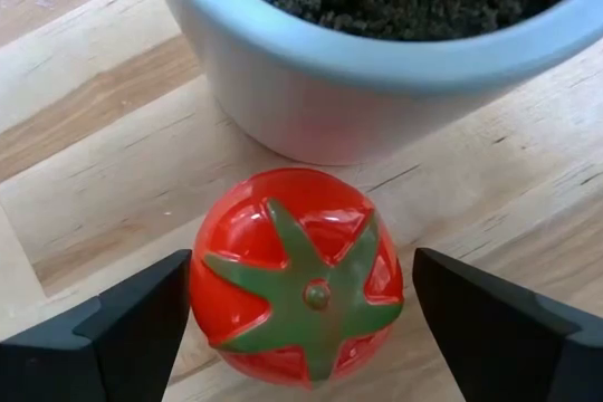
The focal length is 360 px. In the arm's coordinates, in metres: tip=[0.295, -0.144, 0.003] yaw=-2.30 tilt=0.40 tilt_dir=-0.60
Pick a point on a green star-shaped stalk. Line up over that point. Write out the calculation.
Green star-shaped stalk: pixel (323, 313)
Where the gripper would land: (309, 262)
Gap right in the picture ≈ 0.002 m
Gap up in the picture ≈ -0.006 m
Picture right, in the arm's axes = (cos(yaw), sin(yaw)) = (cos(-2.30), sin(-2.30)) = (-0.666, -0.746)
Picture up, in the arm's axes = (-sin(yaw), cos(yaw)) = (0.746, -0.666)
Move = gap right * picture right + gap up * picture up = 0.002 * (-0.666, -0.746) + (-0.006) * (0.746, -0.666) = (-0.006, 0.003) m
Goal = tip + move = (0.295, -0.144) + (-0.006, 0.003) = (0.289, -0.141) m
Length of the move = sqrt((-0.006)^2 + 0.003^2) = 0.007 m
Lined up before the move (within 0.02 m)? 0.007 < 0.02, so yes
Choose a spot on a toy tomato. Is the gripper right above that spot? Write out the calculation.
Toy tomato: pixel (297, 283)
Where the gripper would land: (309, 262)
Gap right in the picture ≈ -0.004 m
Gap up in the picture ≈ -0.001 m
Picture right, in the arm's axes = (cos(yaw), sin(yaw)) = (cos(-2.30), sin(-2.30)) = (-0.666, -0.746)
Picture up, in the arm's axes = (-sin(yaw), cos(yaw)) = (0.746, -0.666)
Move = gap right * picture right + gap up * picture up = -0.004 * (-0.666, -0.746) + (-0.001) * (0.746, -0.666) = (0.002, 0.004) m
Goal = tip + move = (0.295, -0.144) + (0.002, 0.004) = (0.297, -0.140) m
Length of the move = sqrt(0.002^2 + 0.004^2) = 0.004 m
Lined up (within 0.02 m)? 0.004 < 0.02, so yes
